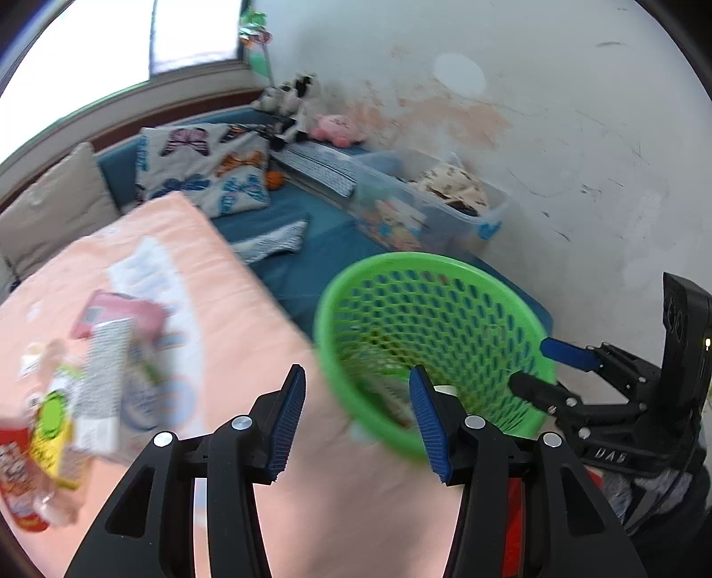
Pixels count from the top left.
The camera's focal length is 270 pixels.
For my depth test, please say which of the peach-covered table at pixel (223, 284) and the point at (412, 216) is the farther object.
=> the point at (412, 216)
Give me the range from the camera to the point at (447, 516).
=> ~14.8 centimeters
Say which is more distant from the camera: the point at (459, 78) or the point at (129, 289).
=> the point at (459, 78)
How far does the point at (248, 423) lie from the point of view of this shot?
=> ~7.4 centimeters
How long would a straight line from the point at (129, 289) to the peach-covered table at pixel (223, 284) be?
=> ~13.9 centimeters
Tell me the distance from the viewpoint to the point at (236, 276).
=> ~28.8 centimeters
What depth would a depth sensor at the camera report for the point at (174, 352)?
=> ~21.5 centimeters
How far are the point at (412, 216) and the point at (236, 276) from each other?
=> ~53.7 centimeters
